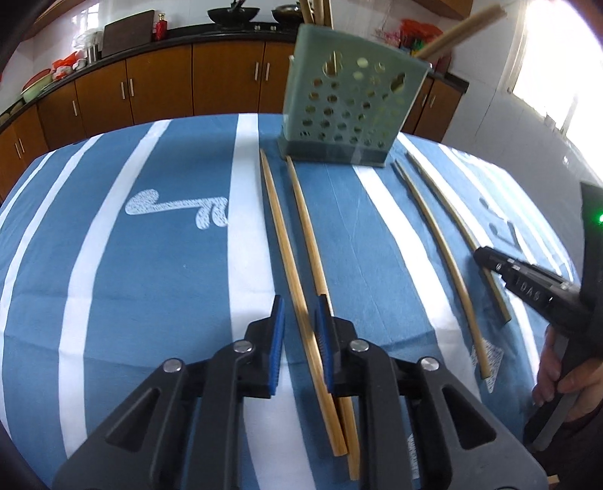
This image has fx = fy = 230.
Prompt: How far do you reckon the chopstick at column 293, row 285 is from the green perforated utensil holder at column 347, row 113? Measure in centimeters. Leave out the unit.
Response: 17.5

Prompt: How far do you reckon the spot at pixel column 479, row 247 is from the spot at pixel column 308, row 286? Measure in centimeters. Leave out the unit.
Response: 18.6

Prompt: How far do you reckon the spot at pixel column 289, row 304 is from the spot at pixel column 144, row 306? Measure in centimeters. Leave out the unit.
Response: 9.4

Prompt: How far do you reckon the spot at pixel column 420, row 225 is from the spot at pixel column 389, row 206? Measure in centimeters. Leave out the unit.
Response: 3.7

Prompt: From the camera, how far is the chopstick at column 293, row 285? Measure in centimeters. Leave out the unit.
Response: 14.2

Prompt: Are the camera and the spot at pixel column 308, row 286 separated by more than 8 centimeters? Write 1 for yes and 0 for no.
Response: 1

